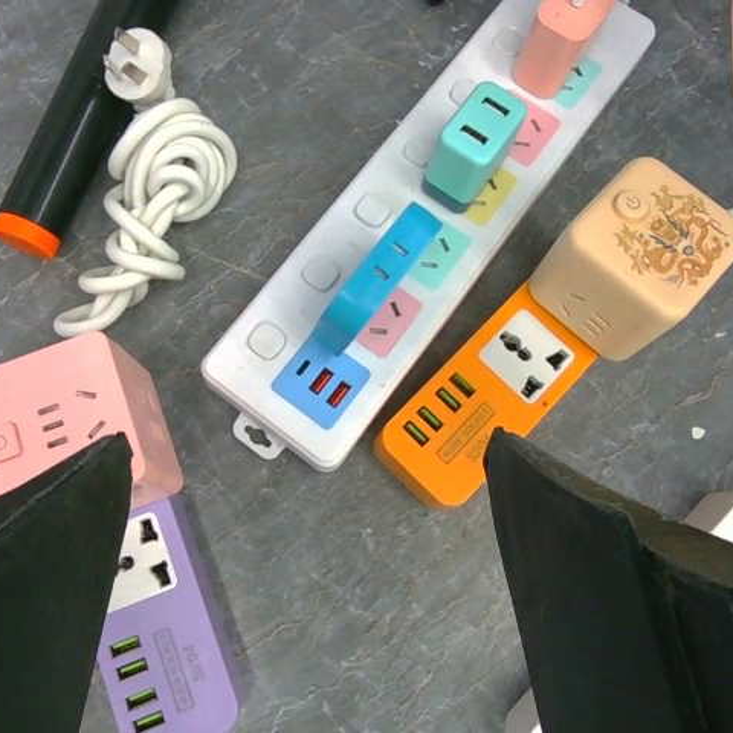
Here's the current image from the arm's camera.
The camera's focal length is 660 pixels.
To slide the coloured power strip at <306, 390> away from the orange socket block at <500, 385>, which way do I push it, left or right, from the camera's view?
Left.
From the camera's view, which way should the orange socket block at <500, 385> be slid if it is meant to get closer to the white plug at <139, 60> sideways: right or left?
Left.
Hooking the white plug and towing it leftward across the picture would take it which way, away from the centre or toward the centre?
Away from the centre.
